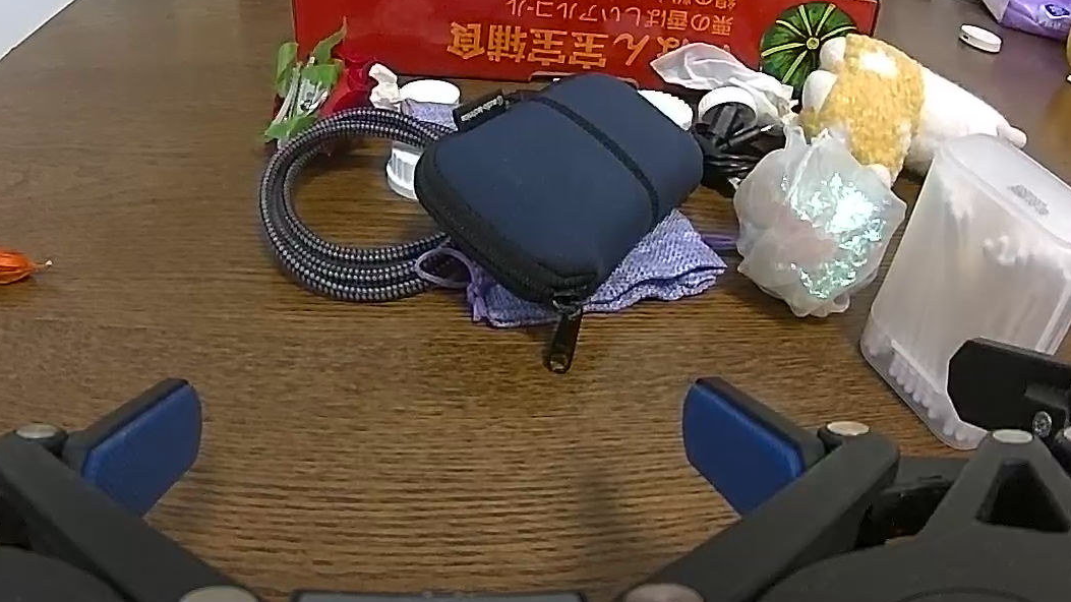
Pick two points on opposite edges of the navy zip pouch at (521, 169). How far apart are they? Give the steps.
Actual size ≈ 7.5 cm
Edges: (459, 117), (625, 255)
Apparent size = √((625 - 459)² + (255 - 117)²) = 216 px
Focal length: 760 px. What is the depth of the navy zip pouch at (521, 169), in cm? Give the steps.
Distance from the camera = focal length · actual size / apparent size = 760 · 7.5 / 216 = 26.4 cm
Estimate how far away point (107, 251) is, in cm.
28.9
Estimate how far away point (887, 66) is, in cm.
32.7
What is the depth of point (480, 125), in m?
0.264
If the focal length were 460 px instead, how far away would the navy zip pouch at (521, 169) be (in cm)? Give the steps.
Distance from the camera = focal length · actual size / apparent size = 460 · 7.5 / 216 = 16.0 cm
